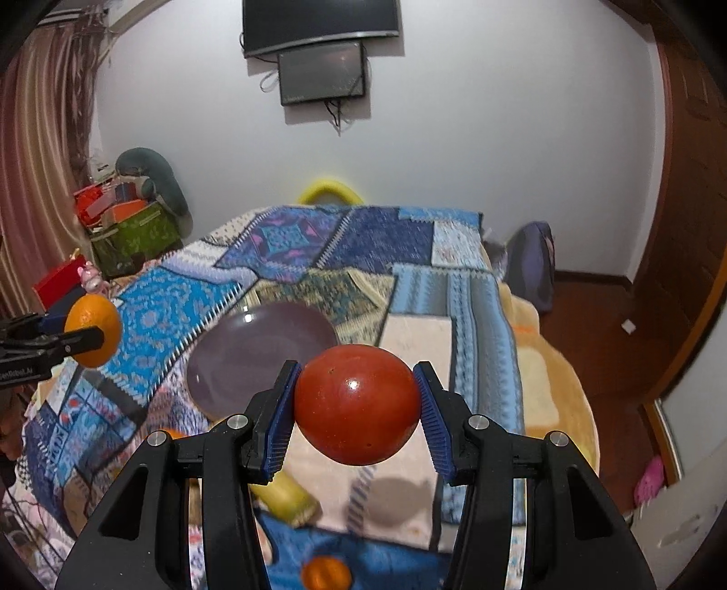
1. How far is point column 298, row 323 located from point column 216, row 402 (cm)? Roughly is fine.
15 cm.
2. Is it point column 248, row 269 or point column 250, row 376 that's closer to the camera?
Point column 250, row 376.
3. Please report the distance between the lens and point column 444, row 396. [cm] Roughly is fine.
9 cm.
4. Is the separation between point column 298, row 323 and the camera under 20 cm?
No.
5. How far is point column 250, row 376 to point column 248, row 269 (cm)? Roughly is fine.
24 cm.
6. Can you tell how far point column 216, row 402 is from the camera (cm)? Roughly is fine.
27 cm.
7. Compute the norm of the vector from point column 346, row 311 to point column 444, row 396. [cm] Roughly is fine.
33 cm.
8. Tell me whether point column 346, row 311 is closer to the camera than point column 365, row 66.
Yes.
